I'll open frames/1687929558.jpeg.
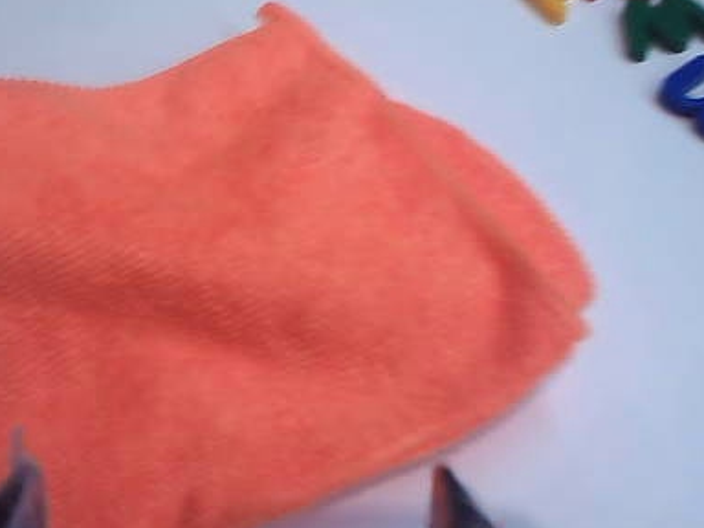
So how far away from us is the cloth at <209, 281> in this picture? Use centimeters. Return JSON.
{"answer_cm": 20}
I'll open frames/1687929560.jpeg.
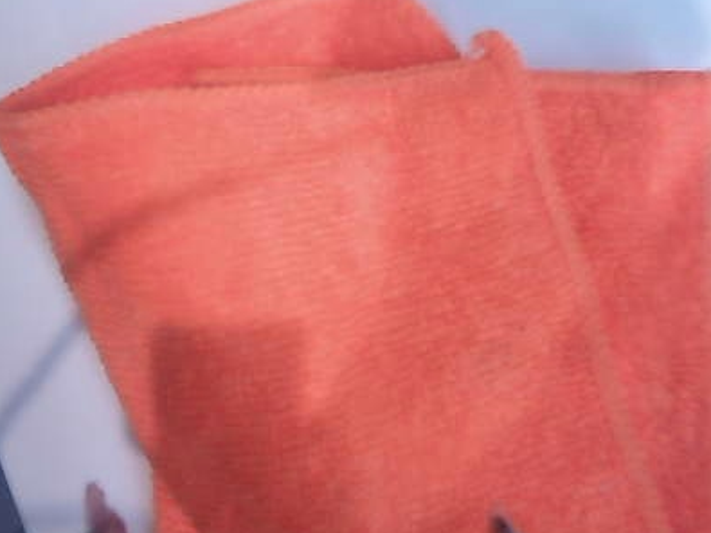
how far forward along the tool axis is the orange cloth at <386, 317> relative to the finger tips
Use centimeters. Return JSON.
{"answer_cm": 7}
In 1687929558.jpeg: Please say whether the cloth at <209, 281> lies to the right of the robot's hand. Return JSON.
{"answer": false}
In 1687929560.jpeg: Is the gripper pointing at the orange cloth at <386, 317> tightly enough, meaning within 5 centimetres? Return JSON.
{"answer": true}
